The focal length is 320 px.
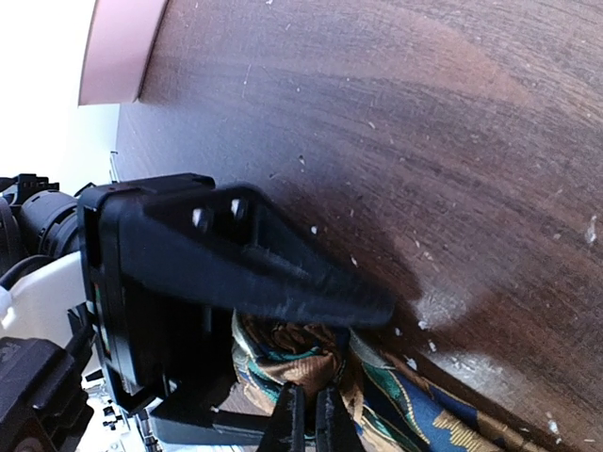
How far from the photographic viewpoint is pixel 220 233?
0.354ft

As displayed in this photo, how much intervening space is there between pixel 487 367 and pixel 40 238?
0.20m

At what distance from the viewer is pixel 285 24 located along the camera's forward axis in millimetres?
127

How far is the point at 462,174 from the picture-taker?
77 millimetres

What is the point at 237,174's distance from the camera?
0.17 m

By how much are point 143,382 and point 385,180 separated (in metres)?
0.11

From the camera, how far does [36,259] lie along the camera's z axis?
0.375 ft

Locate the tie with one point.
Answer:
(414, 410)

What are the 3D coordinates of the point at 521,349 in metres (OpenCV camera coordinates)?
(0.056, 0.033, 0.065)

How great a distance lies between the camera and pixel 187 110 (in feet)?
0.73

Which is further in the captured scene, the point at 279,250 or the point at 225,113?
the point at 225,113

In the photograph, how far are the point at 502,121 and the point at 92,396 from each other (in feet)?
11.19

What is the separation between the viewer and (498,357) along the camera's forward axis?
0.07 metres

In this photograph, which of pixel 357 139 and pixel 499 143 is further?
pixel 357 139

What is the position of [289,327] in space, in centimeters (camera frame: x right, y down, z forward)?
(-0.6, 3.5, 10.3)

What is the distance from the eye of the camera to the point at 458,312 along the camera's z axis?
0.263ft

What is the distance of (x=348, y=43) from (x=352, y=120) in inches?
1.16

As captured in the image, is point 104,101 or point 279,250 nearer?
point 279,250
